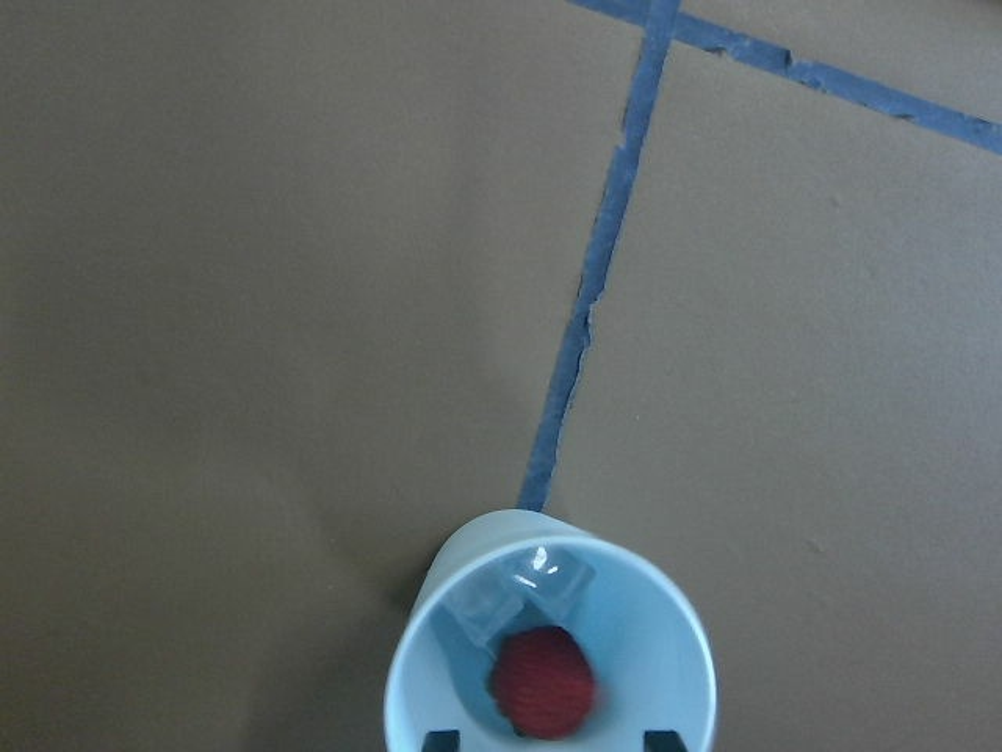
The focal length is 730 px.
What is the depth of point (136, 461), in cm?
23.1
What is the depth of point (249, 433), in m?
0.235
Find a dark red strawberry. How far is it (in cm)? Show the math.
Location: (542, 685)
Edge pixels: (501, 708), (585, 660)
Size in the image = sqrt((585 - 501)**2 + (708 - 660)**2) = 97 px
Actual size ~ 3.0 cm
Depth = focal length * actual size / size in the image = 730 * 3.0 / 97 = 22.6 cm
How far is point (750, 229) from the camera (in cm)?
25.8
